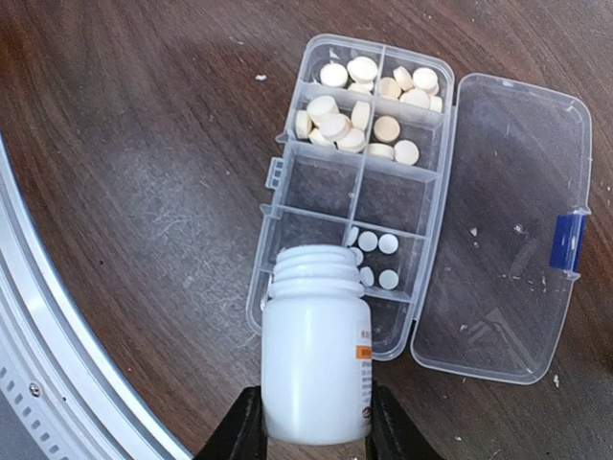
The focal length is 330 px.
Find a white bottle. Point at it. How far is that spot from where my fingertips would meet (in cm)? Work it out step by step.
Where the fingertips would meet: at (316, 401), depth ≈ 9.2 cm
White bottle: at (316, 321), depth ≈ 8.0 cm
Forward = object depth - fingertip depth = 8.0 - 9.2 = -1.2 cm
Right of the fingertips ≈ 0.0 cm
Down from the fingertips ≈ -3.1 cm
Distance = √(forward² + right² + down²) = √((-1.2)² + 0.0² + (-3.1)²) = 3.3 cm
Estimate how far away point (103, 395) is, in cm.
14.2
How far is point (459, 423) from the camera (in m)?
0.134
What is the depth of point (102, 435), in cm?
14.1
